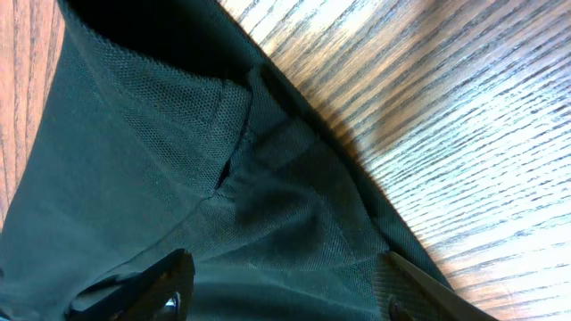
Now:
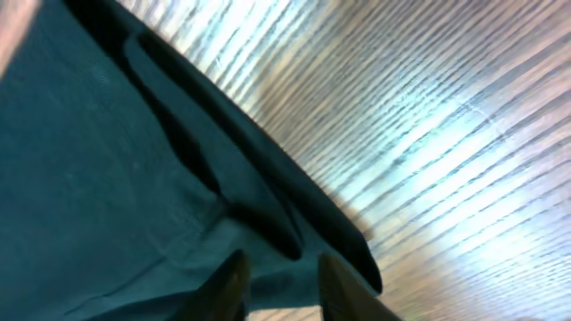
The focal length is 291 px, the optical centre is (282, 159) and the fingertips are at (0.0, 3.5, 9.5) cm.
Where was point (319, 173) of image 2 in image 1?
[418, 227]
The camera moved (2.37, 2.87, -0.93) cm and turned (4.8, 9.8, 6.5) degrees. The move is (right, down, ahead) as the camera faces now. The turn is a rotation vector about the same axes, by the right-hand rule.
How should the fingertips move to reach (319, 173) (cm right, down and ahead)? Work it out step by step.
Match in image 1: (418, 227)
Lens distortion: small
Corrected for the turn = (418, 227) rotated by (-4.8, -9.8, -6.5) degrees = (371, 235)
Disparity in y = 235 − 173 = 62 px
Pixels from centre = 235 − 159 = 76 px
Depth = (focal length × move down − pixels from centre × move ahead) / disparity = (291 × 2.87 − 76 × (-0.93)) / 62 = (835.17 − (-70.68)) / 62 = 905.85 / 62 = 14.6 cm
Right of the camera = (x − centre x) × depth / focal length = (319 − 282) × 14.6 / 291 = 1.9 cm
Down from the camera = (y − centre y) × depth / focal length = (173 − 159) × 14.6 / 291 = 0.7 cm
From the fingertips = (right, down, depth) − fingertips = (1.9, 0.7, 14.6) − (0.0, 3.5, 9.5) = (1.9, -2.8, 5.1) cm
Between the fingers? no
